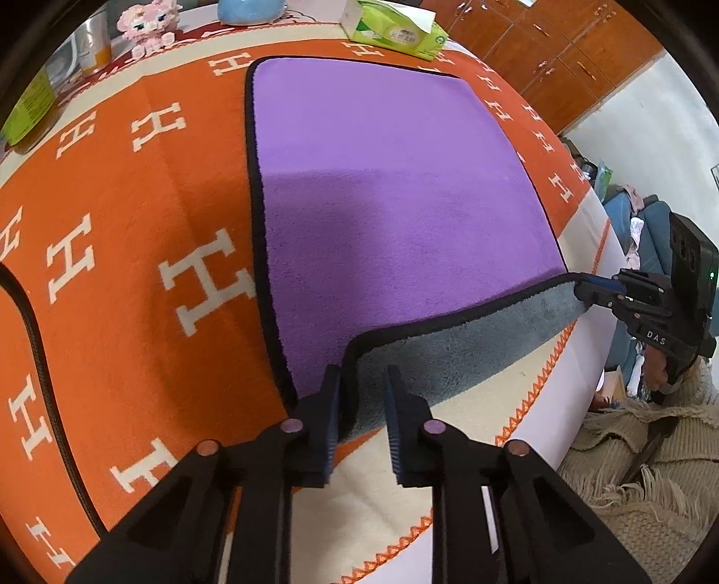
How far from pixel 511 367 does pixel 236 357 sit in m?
0.183

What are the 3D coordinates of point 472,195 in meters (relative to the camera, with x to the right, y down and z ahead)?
(0.096, -0.091, 0.205)

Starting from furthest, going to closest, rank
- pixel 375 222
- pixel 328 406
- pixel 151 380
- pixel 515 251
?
pixel 515 251 → pixel 375 222 → pixel 151 380 → pixel 328 406

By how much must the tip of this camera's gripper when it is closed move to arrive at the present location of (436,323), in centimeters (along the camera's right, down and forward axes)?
(4.4, -2.4, 1.8)

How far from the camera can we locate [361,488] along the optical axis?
0.415 feet

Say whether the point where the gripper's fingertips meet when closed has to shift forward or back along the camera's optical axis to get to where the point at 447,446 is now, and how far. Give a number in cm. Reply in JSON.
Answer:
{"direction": "back", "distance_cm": 6.5}

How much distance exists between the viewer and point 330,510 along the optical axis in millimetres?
118

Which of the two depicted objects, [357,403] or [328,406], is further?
[357,403]

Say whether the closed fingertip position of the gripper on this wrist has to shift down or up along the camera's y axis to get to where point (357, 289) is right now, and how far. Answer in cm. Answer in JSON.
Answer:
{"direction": "up", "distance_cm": 4.3}

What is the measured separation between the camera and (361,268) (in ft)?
0.506

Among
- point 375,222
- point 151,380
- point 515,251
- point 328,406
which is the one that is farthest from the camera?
point 515,251

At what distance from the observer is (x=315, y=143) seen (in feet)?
0.552

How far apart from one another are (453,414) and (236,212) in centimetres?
17.7

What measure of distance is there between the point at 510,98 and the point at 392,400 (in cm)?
56.9

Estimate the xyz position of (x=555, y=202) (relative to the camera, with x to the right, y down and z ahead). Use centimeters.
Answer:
(25.7, -13.2, 27.3)

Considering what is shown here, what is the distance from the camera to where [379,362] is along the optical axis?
0.429 feet

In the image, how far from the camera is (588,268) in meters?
0.264

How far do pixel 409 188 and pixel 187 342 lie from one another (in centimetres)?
17.1

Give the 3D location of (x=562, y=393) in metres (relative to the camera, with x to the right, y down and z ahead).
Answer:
(0.189, 0.083, 0.194)

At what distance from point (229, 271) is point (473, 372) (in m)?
0.147

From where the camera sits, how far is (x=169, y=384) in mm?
110

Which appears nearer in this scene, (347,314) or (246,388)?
(246,388)

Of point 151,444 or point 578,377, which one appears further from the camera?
point 578,377

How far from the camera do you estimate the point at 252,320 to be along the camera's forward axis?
133 mm

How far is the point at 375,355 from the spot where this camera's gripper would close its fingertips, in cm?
1.3

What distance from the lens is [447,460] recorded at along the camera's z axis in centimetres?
6.1

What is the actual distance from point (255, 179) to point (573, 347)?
0.311 m
